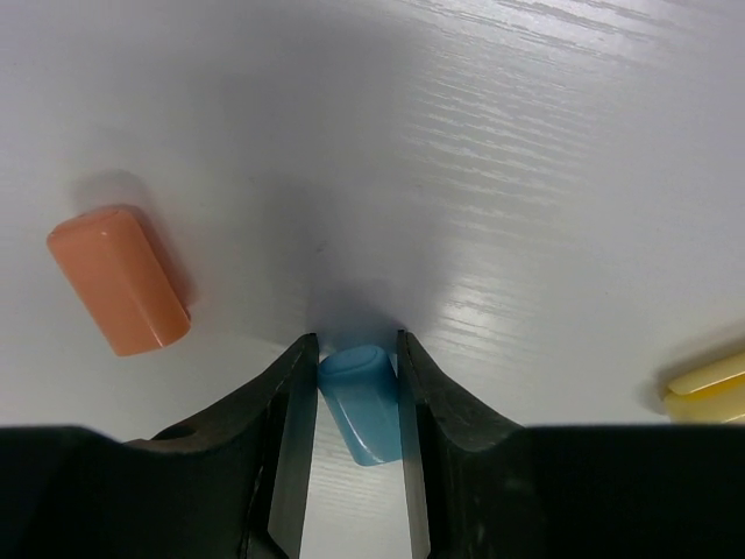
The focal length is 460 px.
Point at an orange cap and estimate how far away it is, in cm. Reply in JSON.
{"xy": [105, 255], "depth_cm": 11.8}
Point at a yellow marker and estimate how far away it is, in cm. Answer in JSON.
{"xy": [707, 395], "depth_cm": 14.5}
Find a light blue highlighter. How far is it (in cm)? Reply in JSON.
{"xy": [357, 383], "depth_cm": 14.0}
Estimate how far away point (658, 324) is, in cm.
14.9
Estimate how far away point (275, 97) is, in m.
0.116
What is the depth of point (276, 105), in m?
0.117
